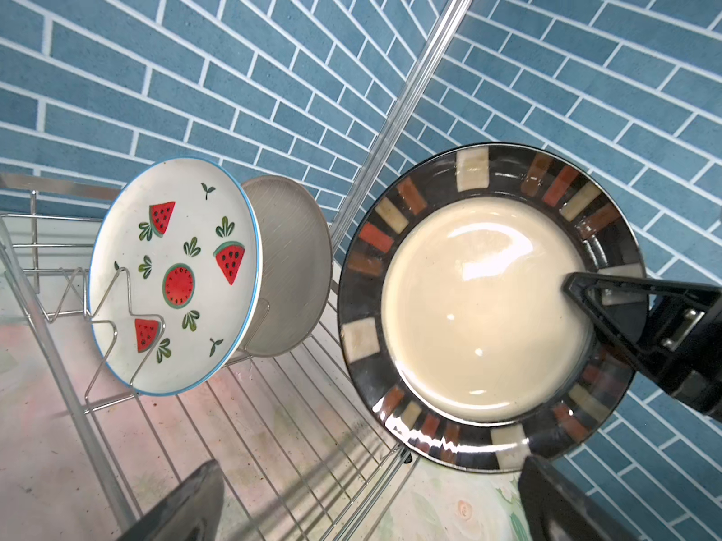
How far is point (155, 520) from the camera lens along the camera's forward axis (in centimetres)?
6.6

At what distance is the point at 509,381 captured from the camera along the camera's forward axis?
20.5 cm

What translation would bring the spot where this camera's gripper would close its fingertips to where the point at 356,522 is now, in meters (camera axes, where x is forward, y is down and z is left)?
(0.211, 0.191, 0.006)

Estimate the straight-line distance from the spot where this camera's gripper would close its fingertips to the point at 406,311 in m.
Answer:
0.126

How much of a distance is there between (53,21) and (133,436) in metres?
0.412

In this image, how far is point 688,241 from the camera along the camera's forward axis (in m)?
0.471

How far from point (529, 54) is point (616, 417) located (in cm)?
65.8

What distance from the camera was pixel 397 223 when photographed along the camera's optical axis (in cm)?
20.4

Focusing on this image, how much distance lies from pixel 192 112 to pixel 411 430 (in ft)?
1.699

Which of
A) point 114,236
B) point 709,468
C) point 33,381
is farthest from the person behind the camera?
point 709,468

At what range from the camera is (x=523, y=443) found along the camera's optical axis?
19.7 cm

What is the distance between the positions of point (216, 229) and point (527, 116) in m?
0.612

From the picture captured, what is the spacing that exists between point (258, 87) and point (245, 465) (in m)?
0.515

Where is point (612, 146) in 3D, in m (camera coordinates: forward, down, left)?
(0.530, -0.199, -0.437)

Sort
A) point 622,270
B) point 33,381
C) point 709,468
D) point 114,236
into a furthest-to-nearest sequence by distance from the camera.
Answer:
1. point 709,468
2. point 114,236
3. point 33,381
4. point 622,270

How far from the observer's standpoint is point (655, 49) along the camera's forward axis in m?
0.501

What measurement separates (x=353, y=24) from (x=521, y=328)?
0.584 metres

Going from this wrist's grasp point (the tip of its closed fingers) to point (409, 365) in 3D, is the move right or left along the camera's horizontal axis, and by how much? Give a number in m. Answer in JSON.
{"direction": "right", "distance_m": 0.032}

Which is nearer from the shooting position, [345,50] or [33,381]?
[33,381]

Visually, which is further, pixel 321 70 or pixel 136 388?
pixel 321 70

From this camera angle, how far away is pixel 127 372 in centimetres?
28.6

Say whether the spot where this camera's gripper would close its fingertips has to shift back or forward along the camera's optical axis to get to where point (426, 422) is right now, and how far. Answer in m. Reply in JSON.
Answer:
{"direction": "forward", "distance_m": 0.109}

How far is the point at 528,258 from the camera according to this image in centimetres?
20.6

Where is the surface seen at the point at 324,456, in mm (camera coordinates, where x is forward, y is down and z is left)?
(347, 208, 43)

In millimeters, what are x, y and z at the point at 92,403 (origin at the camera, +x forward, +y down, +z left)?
(275, 114, 243)

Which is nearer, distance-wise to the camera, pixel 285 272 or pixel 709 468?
pixel 285 272

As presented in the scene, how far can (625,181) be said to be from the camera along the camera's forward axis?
0.517 meters
